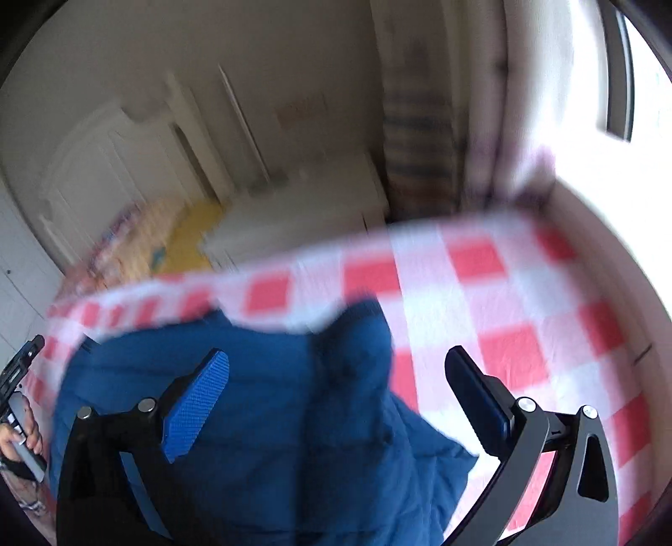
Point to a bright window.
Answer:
[638,84]

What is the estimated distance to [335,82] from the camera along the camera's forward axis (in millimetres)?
703

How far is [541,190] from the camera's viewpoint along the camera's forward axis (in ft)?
0.833

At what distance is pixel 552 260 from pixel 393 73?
1.796 feet

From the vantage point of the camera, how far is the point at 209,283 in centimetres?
33.9

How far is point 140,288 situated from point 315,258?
1.197 feet

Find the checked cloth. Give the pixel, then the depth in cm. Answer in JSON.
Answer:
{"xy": [525, 315], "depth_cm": 19.3}

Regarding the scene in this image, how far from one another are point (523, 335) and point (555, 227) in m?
0.171

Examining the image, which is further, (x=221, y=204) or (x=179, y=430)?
(x=221, y=204)

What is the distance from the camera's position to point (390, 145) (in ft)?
2.047

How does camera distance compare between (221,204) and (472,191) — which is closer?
(472,191)

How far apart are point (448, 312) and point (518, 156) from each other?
0.685 ft

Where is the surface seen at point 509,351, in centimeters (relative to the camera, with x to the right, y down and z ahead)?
(14.6, 6.2, 18.0)

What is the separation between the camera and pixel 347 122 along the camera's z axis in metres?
0.816

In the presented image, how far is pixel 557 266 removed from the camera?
0.208 metres

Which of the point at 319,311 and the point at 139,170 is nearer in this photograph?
the point at 319,311

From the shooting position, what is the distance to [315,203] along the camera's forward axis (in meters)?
0.688

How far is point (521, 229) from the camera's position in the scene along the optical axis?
0.836 ft

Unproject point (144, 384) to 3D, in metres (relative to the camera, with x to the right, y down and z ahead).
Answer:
(-0.197, 0.108, 0.196)
